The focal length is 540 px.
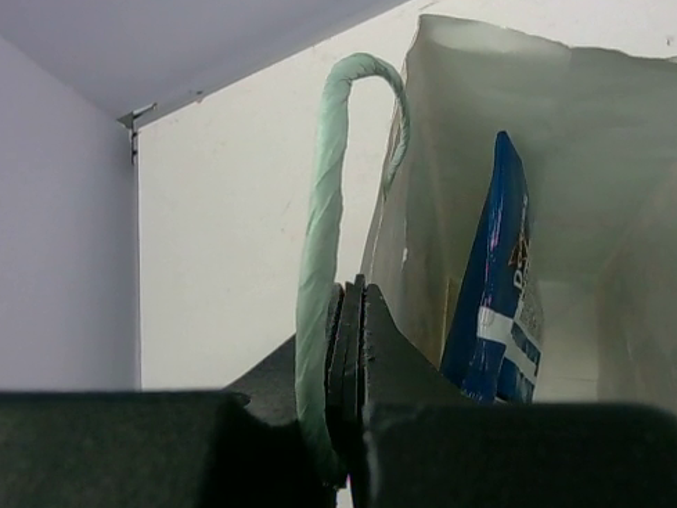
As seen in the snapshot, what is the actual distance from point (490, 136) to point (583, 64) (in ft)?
0.16

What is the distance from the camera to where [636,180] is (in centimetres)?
23.2

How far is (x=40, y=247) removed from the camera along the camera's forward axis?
54.0 centimetres

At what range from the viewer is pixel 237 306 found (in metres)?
0.52

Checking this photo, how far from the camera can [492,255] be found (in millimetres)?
209

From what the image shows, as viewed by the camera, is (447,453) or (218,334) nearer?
(447,453)

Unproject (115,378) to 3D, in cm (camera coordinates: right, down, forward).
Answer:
(-22.1, 12.3, 55.8)

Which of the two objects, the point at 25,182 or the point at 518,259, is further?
the point at 25,182

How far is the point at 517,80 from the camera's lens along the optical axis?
19.8 centimetres

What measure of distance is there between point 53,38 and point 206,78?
0.17 meters

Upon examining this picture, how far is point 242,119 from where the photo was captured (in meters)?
0.61

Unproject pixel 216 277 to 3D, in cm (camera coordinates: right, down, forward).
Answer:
(-11.9, 2.3, 54.4)

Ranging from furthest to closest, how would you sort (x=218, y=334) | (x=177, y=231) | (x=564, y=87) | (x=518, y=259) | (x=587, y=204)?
(x=177, y=231), (x=218, y=334), (x=587, y=204), (x=518, y=259), (x=564, y=87)

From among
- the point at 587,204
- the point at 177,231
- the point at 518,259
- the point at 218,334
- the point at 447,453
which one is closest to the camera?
the point at 447,453

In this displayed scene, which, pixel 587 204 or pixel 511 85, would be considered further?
pixel 587 204

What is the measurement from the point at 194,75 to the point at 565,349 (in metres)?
0.54

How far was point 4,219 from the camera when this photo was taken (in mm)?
512

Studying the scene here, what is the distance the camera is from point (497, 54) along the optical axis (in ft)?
0.62

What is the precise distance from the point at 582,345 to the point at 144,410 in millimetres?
369

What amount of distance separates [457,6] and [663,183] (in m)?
0.39

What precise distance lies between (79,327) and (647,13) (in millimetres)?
605

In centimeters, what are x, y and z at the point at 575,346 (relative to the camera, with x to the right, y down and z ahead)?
(16.1, 6.3, 35.8)

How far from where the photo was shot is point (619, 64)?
0.595 feet
